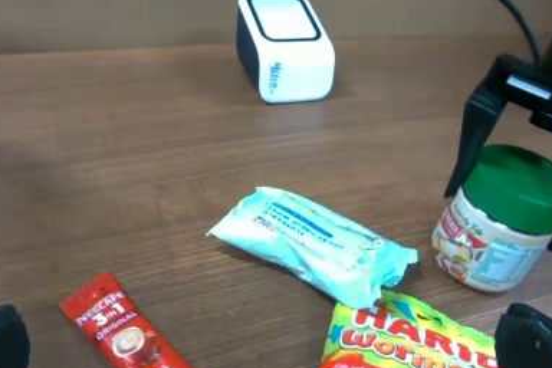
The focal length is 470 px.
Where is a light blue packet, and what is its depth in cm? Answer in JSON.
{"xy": [286, 229], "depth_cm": 32.4}
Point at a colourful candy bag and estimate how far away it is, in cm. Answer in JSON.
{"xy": [407, 365], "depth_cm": 24.4}
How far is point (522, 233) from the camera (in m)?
0.282
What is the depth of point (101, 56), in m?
0.569
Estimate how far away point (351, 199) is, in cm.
39.7
